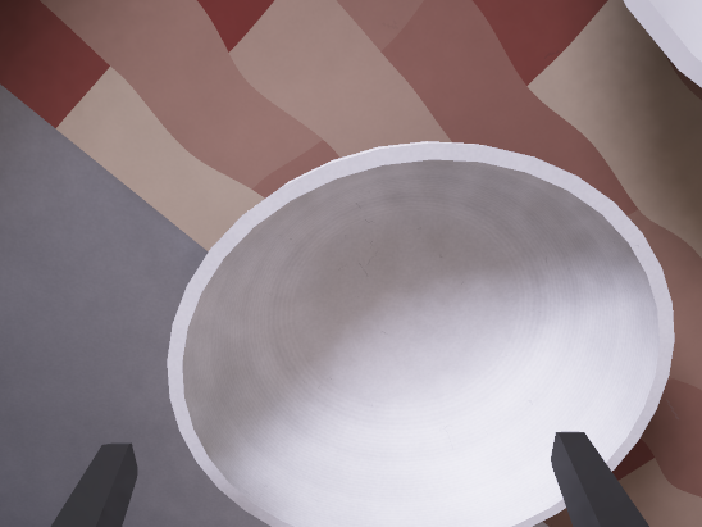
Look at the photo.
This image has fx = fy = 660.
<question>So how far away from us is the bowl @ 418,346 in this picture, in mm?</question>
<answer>167 millimetres</answer>
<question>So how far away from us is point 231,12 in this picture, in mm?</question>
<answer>132 millimetres</answer>
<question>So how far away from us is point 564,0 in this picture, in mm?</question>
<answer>134 millimetres</answer>
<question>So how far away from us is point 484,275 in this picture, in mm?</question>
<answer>158 millimetres</answer>
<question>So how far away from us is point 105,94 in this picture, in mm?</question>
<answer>138 millimetres</answer>
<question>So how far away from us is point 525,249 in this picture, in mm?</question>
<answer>152 millimetres</answer>
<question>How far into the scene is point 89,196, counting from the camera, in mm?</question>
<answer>151 millimetres</answer>
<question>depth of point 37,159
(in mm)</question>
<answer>147 millimetres</answer>
